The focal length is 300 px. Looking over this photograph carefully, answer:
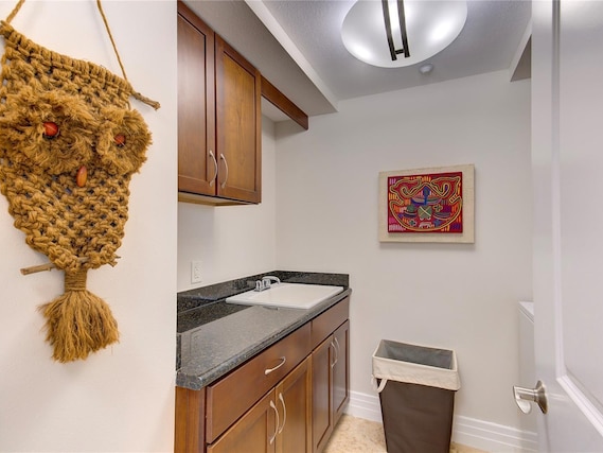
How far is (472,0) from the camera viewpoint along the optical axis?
4.30 ft

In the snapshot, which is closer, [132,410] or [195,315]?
[132,410]

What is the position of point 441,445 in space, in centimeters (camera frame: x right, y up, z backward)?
(79, -123, -166)

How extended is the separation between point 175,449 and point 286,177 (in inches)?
75.9

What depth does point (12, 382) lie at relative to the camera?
0.56 meters

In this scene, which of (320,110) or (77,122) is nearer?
(77,122)

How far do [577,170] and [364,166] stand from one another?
5.71 ft

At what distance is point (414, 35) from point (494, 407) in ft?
7.12

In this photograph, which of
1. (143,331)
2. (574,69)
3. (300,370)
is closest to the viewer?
(574,69)

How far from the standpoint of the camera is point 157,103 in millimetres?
833

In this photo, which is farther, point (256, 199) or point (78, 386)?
point (256, 199)

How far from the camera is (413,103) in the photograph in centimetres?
209

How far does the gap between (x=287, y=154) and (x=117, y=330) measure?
2027 millimetres

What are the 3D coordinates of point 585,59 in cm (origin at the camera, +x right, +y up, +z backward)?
(49, 29, -49)

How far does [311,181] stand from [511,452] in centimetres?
220

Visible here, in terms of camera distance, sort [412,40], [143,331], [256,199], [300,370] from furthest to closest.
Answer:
[256,199], [300,370], [412,40], [143,331]

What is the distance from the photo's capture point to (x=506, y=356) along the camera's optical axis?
184cm

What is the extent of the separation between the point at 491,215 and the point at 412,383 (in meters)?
1.15

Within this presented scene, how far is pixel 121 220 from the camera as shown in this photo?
0.69 m

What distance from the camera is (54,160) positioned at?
57 cm

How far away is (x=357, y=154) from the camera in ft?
7.38

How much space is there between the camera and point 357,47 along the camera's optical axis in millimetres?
1295

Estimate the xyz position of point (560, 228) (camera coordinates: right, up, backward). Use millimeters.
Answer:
(523, -4, -584)
